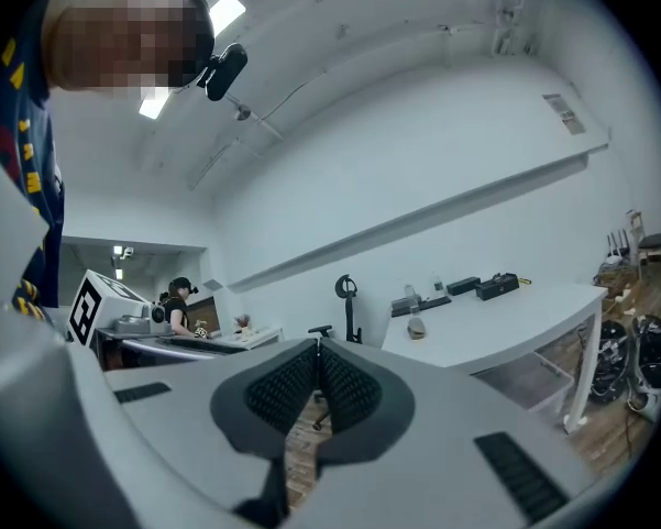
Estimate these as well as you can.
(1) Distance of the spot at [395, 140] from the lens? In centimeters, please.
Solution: 123.7 cm
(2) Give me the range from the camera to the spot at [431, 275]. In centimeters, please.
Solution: 128.3 cm
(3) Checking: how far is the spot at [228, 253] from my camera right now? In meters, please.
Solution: 2.222 m
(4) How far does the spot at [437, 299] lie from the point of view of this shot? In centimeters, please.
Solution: 112.5 cm
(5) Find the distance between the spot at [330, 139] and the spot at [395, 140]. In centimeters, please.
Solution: 68.5 cm
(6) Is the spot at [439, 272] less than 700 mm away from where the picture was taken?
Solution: Nope
